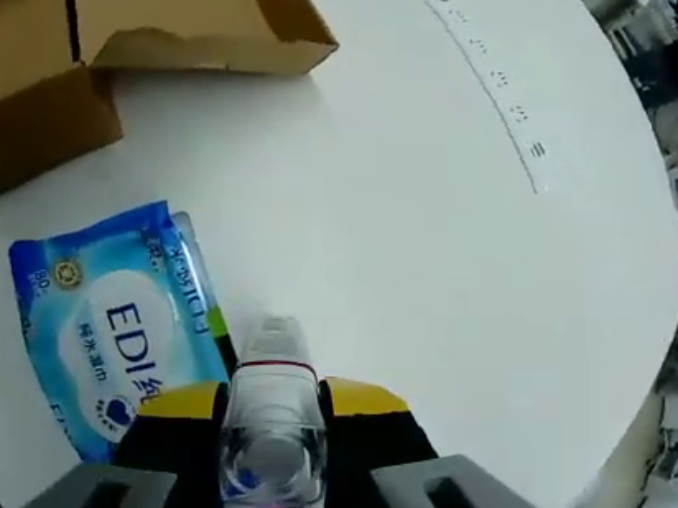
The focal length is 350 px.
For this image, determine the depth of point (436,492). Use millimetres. 55
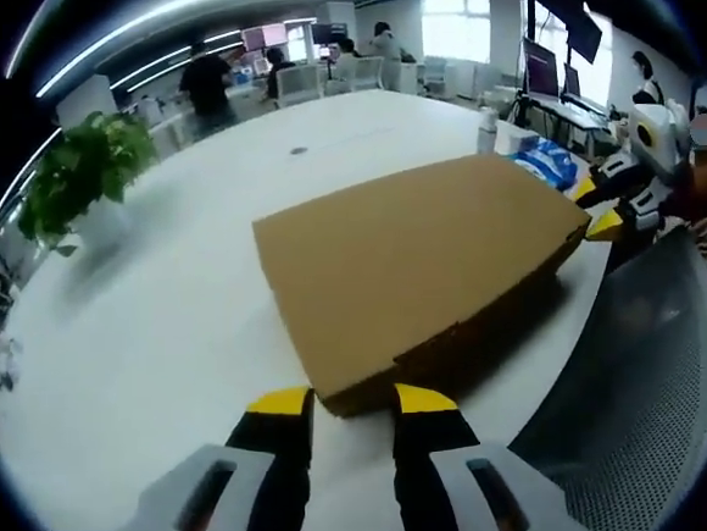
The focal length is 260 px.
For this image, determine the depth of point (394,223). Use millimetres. 175
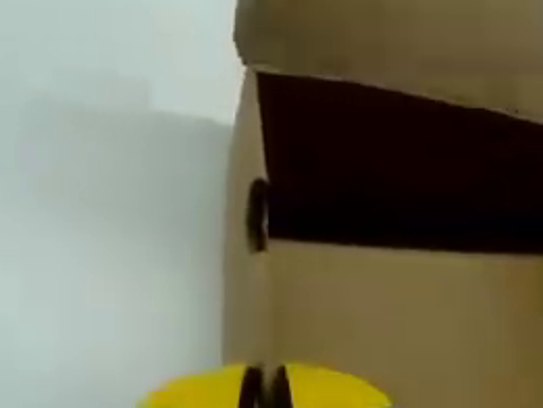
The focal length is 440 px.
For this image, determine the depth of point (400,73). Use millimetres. 223
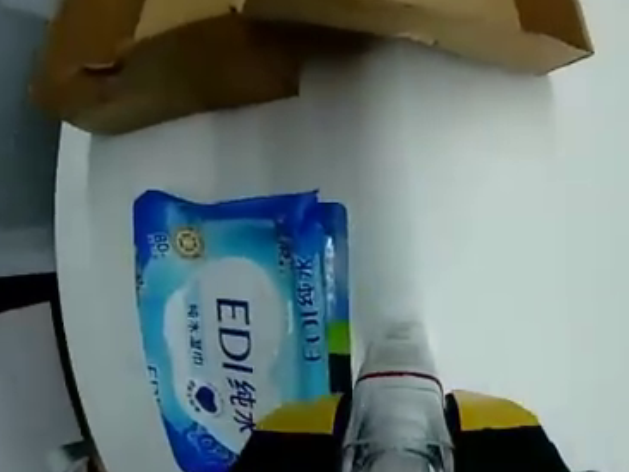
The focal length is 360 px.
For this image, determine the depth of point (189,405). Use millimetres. 181
